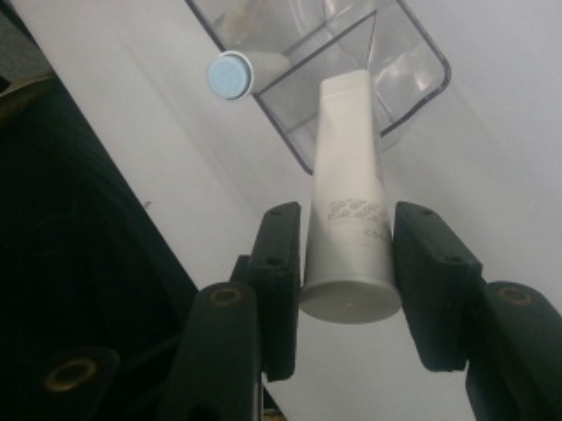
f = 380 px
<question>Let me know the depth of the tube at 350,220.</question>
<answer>approximately 9.2 centimetres</answer>
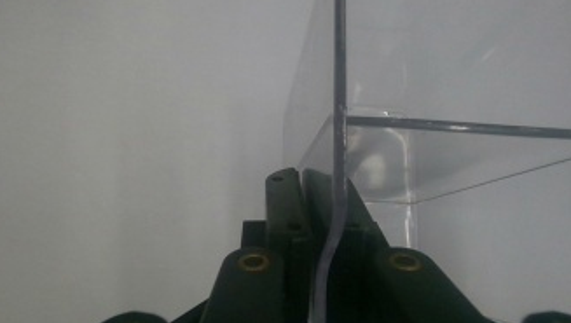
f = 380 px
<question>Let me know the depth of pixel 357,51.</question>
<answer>approximately 23.7 centimetres</answer>
